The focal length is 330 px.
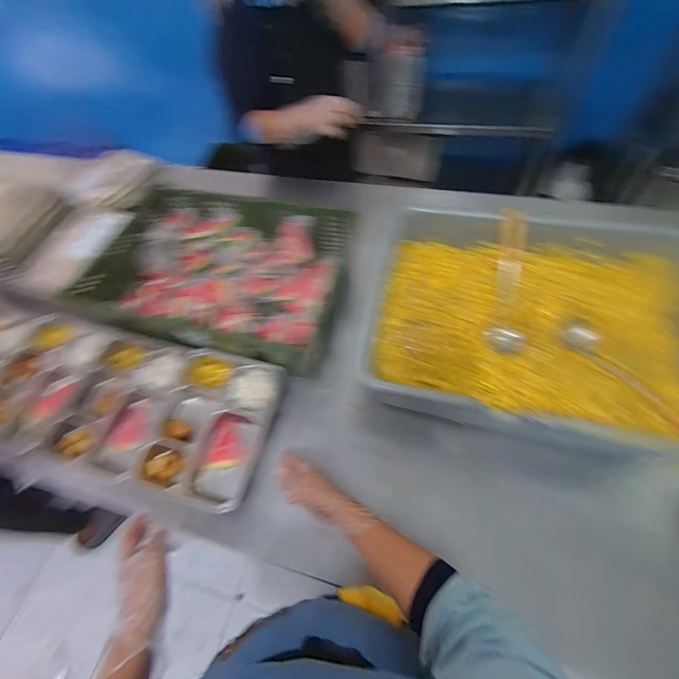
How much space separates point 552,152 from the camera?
1708 millimetres

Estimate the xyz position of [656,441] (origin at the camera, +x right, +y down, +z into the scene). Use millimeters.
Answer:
(480, 155, 507)

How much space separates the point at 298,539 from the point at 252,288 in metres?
0.552

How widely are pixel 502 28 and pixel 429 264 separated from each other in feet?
4.472

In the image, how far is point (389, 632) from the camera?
0.405 m

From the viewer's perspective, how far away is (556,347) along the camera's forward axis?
64.3 centimetres

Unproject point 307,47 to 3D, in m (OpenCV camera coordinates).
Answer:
(-0.095, -0.853, 0.960)

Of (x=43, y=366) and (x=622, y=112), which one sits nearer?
(x=43, y=366)

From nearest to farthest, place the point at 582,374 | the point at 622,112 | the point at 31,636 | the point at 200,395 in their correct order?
the point at 582,374 → the point at 200,395 → the point at 31,636 → the point at 622,112

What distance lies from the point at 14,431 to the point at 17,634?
113.4 cm

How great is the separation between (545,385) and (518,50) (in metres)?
1.592

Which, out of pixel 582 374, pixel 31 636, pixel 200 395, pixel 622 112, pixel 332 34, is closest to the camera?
pixel 582 374

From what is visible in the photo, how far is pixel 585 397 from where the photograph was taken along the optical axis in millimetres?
565

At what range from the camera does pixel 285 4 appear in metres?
0.904

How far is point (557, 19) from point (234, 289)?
165.2 cm

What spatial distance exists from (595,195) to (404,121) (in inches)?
43.97

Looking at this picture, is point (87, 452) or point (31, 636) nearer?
point (87, 452)

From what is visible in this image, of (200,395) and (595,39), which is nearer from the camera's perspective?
(200,395)

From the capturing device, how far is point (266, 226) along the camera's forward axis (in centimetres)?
81.8

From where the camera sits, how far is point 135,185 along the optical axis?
1104mm

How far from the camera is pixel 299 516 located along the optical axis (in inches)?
24.33

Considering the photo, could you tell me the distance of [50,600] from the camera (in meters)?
1.244

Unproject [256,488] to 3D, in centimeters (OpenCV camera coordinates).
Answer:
(-15.6, 27.8, 62.9)
